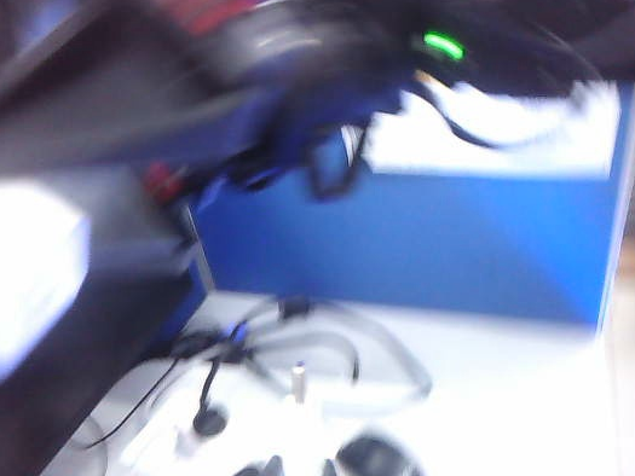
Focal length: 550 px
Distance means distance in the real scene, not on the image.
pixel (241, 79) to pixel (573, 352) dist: 0.650 m.
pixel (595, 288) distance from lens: 0.675 m.
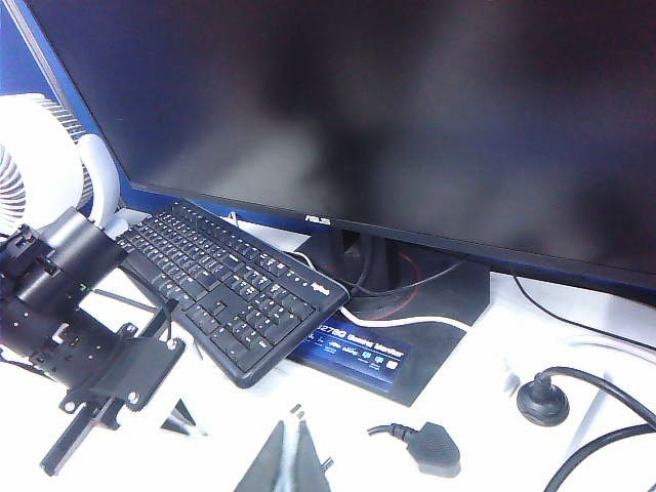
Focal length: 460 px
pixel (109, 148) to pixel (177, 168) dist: 0.123 m.
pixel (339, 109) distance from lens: 0.344 m.
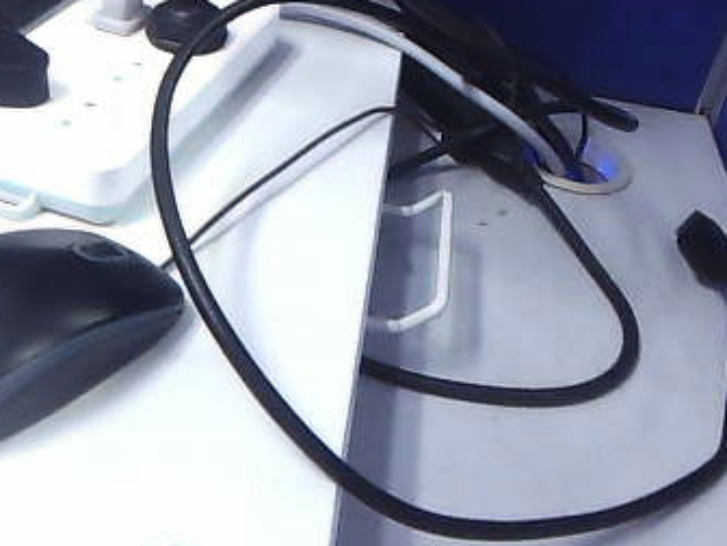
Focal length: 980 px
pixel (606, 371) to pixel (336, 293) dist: 0.146 m.
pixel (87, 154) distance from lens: 0.363 m.
